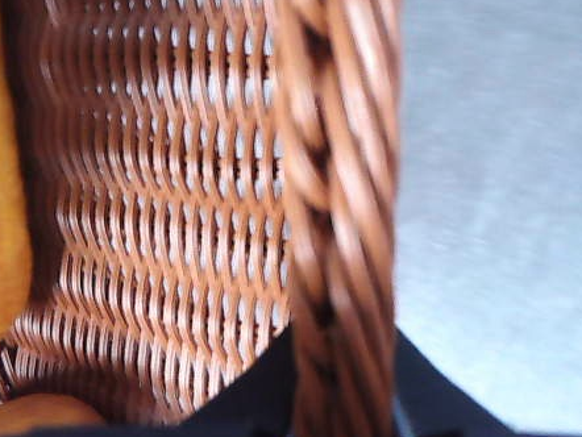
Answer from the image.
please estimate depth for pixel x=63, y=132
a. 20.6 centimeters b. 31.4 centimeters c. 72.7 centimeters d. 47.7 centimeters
a. 20.6 centimeters
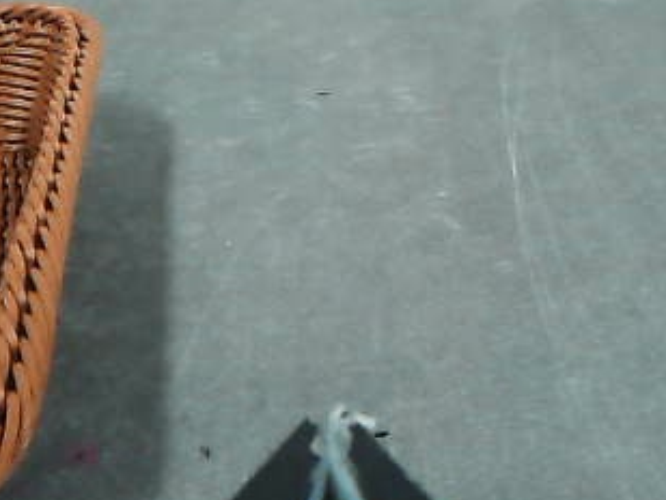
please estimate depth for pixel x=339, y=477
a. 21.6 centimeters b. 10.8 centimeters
b. 10.8 centimeters
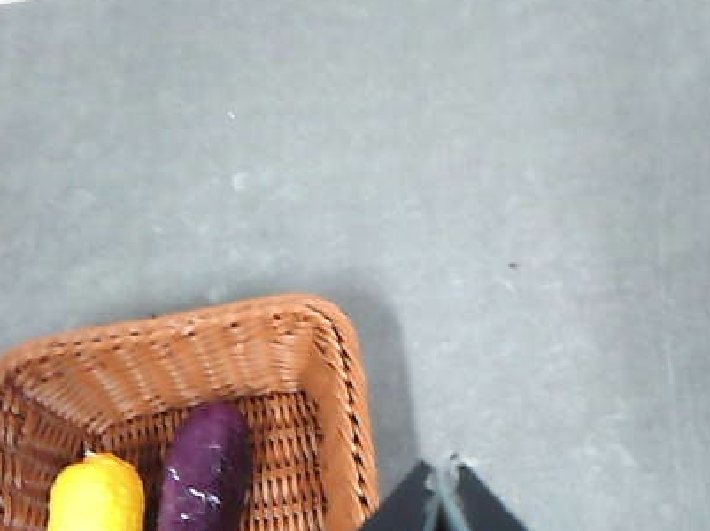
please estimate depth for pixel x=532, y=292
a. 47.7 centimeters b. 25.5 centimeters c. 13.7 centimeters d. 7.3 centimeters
a. 47.7 centimeters
